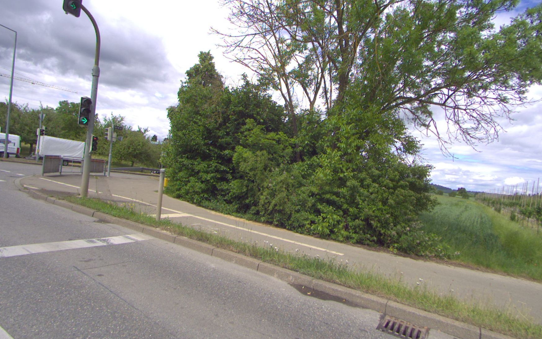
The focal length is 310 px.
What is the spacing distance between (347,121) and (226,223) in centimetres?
548

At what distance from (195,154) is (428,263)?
10340 mm

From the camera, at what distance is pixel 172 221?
29.1 ft

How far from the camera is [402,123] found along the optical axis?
11.9 metres

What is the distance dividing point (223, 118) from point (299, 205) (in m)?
5.66

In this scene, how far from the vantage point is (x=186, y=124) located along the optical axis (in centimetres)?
1421

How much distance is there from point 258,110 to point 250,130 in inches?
40.0

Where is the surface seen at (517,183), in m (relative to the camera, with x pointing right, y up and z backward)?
(21.91, -1.21, -26.91)

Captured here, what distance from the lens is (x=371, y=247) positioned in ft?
31.3

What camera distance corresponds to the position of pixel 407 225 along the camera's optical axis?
9.85 meters

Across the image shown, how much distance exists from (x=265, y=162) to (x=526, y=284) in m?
8.30

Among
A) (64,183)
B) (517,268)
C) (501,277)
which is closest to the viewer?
(501,277)

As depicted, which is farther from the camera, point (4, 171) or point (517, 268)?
point (4, 171)

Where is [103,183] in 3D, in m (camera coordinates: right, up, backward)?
(-9.06, -0.76, -16.62)

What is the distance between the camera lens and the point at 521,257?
11388 millimetres

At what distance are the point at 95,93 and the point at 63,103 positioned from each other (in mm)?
61373

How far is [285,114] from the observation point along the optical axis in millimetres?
15078

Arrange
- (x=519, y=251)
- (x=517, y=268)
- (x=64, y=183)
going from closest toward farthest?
(x=517, y=268)
(x=519, y=251)
(x=64, y=183)

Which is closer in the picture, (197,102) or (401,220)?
(401,220)

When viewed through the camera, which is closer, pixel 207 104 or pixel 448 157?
pixel 448 157

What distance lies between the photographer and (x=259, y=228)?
991 centimetres

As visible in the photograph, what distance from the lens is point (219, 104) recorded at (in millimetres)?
14481

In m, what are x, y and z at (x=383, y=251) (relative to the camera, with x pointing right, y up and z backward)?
(3.48, -2.43, -9.30)
